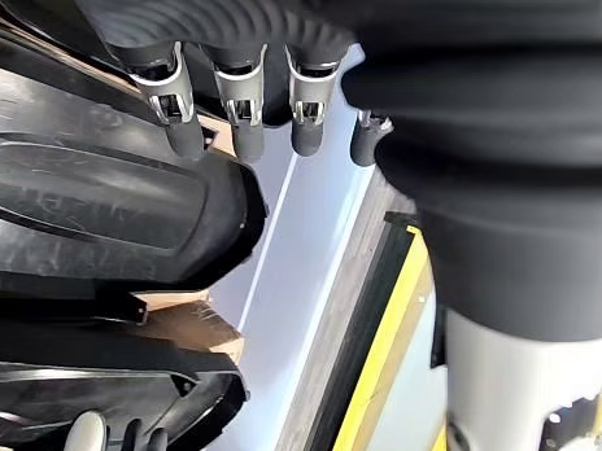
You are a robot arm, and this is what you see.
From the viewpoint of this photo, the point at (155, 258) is 32.1 centimetres away.
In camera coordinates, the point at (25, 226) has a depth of 23.7 centimetres.
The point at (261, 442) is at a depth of 40.4 centimetres.
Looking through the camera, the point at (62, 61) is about 23.2 centimetres away.
